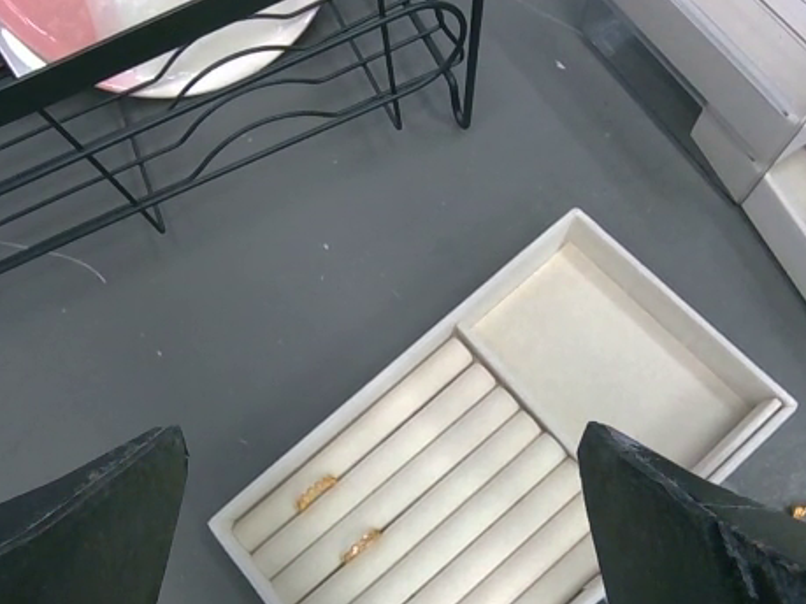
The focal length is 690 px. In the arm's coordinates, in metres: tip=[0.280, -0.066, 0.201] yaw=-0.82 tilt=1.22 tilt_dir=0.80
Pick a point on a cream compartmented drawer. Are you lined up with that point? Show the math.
Cream compartmented drawer: pixel (413, 543)
Spot straight below the gripper: (433, 524)
Error right in the picture ≈ -0.009 m
Error up in the picture ≈ -0.008 m
Picture right, in the arm's axes = (cos(yaw), sin(yaw)) = (cos(-0.82), sin(-0.82)) = (0.682, -0.731)
Picture up, in the arm's axes = (-sin(yaw), cos(yaw)) = (0.731, 0.682)
Move = error right × picture right + error up × picture up = -0.009 × (0.682, -0.731) + (-0.008) × (0.731, 0.682) = (-0.012, 0.001) m
Goal = tip + move = (0.280, -0.066) + (-0.012, 0.001) = (0.268, -0.065) m
Distance to move = √((-0.012)² + 0.001²) = 0.012 m
Lined up (within 0.02 m)? 0.012 < 0.02, so yes
